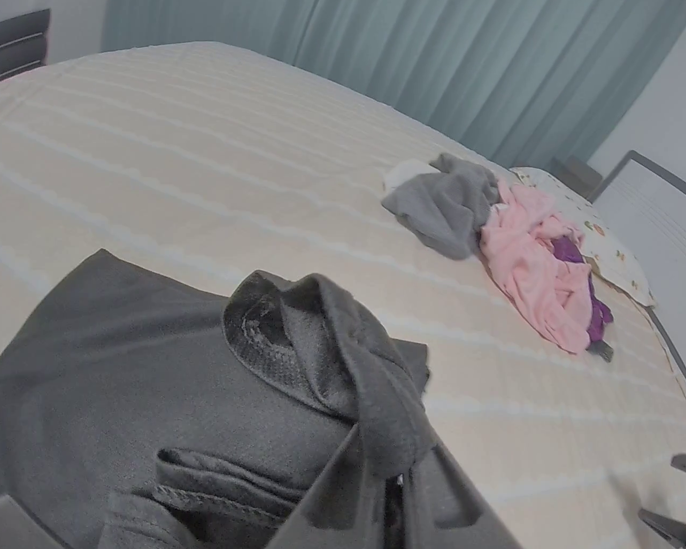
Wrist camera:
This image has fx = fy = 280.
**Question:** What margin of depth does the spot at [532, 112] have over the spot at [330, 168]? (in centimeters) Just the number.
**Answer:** 69.0

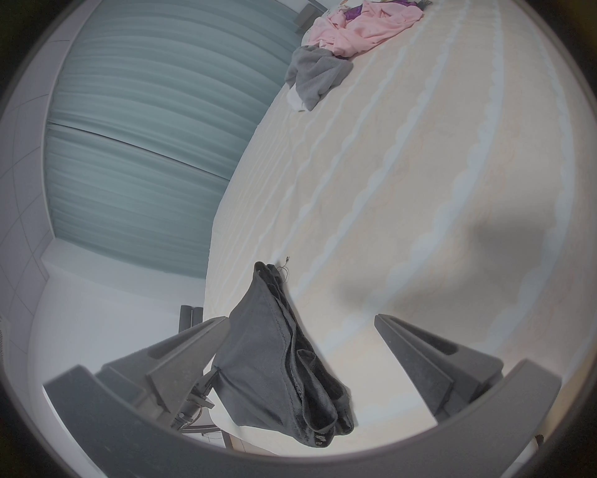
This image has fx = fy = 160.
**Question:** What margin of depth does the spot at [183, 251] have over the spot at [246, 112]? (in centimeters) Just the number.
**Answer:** 70.5

